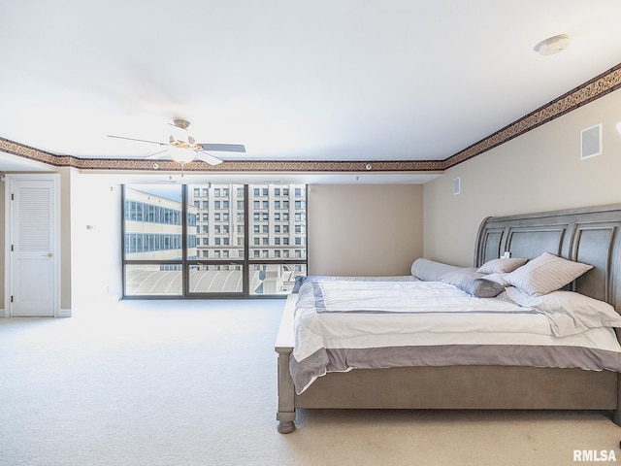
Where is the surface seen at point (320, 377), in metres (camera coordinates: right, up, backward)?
(0.07, -0.98, -2.13)

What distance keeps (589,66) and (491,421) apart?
104 inches

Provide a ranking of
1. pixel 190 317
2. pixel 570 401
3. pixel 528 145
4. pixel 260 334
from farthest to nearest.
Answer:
pixel 190 317 → pixel 260 334 → pixel 528 145 → pixel 570 401

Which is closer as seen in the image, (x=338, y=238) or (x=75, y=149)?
(x=75, y=149)

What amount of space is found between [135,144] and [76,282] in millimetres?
2442

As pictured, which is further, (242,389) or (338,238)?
(338,238)

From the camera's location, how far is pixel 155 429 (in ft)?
6.96

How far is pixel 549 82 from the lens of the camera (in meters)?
2.51

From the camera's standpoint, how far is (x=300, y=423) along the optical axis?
218cm

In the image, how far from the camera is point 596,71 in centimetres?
235

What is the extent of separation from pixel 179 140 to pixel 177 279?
12.1ft

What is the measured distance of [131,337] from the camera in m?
3.90

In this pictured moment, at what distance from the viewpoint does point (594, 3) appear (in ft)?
5.42

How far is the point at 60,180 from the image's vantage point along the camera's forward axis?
475 centimetres

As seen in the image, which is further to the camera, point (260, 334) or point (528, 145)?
point (260, 334)

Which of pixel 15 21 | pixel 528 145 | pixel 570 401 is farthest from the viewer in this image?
pixel 528 145

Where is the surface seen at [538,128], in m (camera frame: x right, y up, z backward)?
(2.25, 1.03, -3.09)

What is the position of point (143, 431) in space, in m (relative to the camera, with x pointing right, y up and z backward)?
(-1.13, -1.33, -2.10)

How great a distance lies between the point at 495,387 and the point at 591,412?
827mm

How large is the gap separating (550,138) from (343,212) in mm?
3431

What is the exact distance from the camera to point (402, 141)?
407cm

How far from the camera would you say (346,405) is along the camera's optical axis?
84.4 inches

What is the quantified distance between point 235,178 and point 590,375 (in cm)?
479
